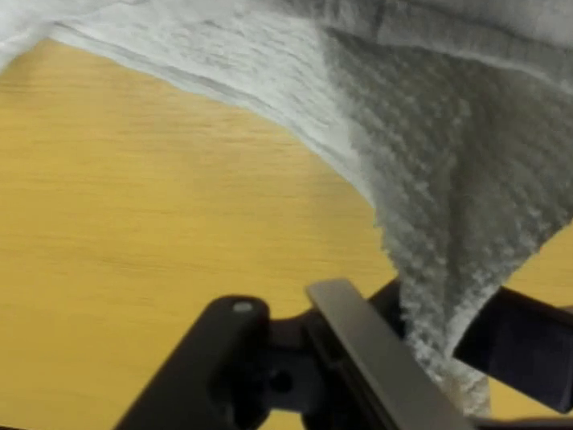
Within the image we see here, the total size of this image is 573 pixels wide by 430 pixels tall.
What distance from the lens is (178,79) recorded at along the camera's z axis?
259 millimetres

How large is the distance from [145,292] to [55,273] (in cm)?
6.4

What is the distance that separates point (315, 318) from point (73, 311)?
361 millimetres

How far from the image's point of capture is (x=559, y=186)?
154mm

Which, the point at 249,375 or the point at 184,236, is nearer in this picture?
the point at 249,375

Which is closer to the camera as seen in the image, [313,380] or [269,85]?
[313,380]

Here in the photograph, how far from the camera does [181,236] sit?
344 mm

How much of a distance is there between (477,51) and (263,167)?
0.443 ft

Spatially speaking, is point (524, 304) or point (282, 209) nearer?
point (524, 304)

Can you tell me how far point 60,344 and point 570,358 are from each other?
1.486 feet

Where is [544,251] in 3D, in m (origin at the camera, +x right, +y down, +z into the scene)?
(0.122, 0.018, 0.272)

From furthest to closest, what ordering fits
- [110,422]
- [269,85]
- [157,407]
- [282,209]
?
[110,422], [282,209], [269,85], [157,407]

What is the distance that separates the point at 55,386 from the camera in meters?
0.55

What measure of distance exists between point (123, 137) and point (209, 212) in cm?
5.9

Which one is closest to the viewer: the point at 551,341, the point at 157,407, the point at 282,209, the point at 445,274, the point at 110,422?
the point at 157,407

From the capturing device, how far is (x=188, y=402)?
95 millimetres

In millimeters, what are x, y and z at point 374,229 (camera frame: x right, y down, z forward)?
(44, 7, 295)

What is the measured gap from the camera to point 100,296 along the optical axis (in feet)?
1.36

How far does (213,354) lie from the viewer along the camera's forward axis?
107mm

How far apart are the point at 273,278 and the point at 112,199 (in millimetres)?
101

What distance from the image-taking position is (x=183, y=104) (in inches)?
10.81

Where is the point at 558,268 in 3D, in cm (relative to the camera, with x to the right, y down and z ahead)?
(13.0, 2.6, 27.6)

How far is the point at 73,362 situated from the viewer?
0.50m
